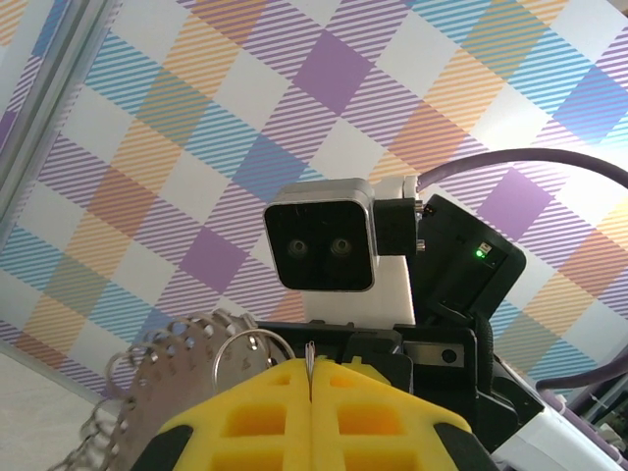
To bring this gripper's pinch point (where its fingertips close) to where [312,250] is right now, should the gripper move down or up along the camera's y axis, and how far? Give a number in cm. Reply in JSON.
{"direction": "up", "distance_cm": 2.9}

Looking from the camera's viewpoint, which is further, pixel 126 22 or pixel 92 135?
pixel 92 135

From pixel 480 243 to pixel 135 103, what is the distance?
0.560m

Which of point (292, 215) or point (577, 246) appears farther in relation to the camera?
point (577, 246)

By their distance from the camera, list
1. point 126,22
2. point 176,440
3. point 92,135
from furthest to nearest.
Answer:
point 92,135, point 126,22, point 176,440

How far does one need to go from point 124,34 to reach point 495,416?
0.652 metres

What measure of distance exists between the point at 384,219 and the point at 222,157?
0.498 metres

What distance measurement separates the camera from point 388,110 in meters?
0.580

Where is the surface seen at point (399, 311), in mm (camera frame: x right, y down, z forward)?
(43, 35, 182)

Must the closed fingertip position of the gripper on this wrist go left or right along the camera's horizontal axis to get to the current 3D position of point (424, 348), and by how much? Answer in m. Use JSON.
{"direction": "right", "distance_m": 0.049}

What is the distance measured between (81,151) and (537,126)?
2.323 ft

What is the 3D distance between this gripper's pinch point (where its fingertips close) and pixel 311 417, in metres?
0.027

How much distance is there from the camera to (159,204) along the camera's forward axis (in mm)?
626

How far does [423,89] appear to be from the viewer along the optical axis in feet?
1.870

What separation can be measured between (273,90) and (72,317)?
1.723 feet

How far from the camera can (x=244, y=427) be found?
7.1cm

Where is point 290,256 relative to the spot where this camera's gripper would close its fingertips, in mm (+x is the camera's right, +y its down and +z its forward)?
(-8, -27, 70)

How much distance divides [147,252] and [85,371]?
268 mm

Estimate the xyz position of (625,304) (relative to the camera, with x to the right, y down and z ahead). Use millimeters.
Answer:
(538, 115, 647)

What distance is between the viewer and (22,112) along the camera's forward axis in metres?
0.560

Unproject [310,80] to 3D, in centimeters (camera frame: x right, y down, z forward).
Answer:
(0.3, -23.2, 57.3)

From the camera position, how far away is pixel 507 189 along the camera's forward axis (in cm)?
60.4

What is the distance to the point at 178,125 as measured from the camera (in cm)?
59.4

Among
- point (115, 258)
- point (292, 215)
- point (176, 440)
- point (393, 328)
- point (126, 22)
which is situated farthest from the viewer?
point (115, 258)

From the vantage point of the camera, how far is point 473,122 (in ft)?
1.901

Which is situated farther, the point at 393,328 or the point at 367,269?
the point at 393,328

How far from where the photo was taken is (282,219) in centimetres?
15.6
